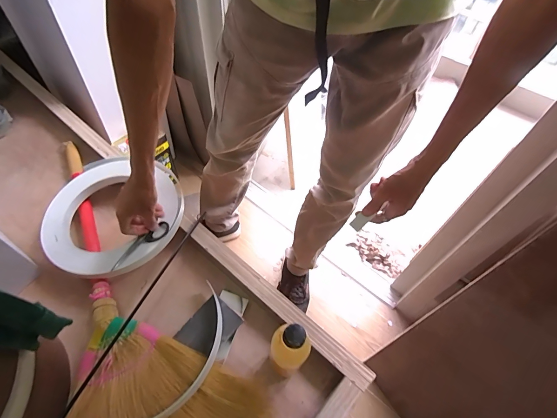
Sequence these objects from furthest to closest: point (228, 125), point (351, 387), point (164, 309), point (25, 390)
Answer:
1. point (228, 125)
2. point (164, 309)
3. point (351, 387)
4. point (25, 390)

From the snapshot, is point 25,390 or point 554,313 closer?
point 25,390

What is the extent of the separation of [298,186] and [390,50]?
2.980 feet

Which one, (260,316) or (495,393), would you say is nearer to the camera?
(260,316)

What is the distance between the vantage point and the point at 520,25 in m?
0.353

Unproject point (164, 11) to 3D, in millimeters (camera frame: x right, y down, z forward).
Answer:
(-132, -227, 368)

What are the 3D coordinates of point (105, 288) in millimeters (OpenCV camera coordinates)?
(-333, 154, 580)

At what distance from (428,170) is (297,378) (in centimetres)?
40.8

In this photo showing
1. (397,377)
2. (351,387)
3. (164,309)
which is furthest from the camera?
(397,377)

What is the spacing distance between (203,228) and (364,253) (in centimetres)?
72.3

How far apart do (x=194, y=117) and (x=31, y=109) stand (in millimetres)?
534

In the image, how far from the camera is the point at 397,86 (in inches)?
20.39

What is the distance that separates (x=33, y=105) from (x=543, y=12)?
4.251 feet

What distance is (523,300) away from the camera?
0.566m

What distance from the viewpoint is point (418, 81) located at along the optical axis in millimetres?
517

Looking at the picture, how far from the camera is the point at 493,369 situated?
69.8cm

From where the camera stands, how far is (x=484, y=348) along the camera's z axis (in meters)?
0.694

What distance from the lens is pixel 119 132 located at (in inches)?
39.14

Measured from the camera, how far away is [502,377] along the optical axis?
2.245 feet

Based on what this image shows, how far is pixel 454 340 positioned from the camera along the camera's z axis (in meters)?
0.732

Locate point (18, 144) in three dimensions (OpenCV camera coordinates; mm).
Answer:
(-714, -177, 832)

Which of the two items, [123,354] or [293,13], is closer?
[293,13]

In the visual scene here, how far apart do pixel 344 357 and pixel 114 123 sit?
91.4 centimetres
